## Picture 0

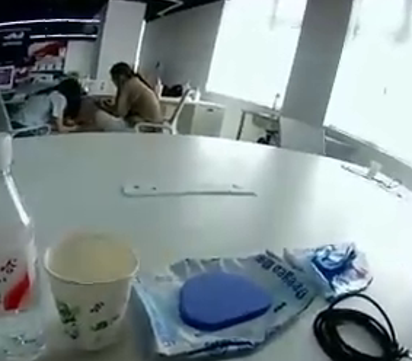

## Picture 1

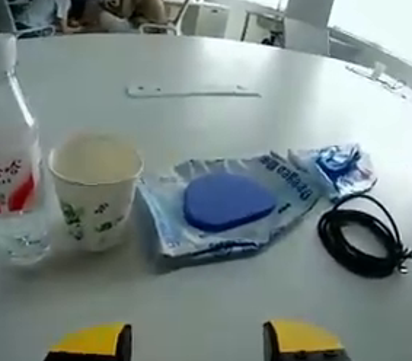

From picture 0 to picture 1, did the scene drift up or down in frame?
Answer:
up
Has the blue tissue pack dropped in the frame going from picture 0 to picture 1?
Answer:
no
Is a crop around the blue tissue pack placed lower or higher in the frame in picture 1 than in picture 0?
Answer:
higher
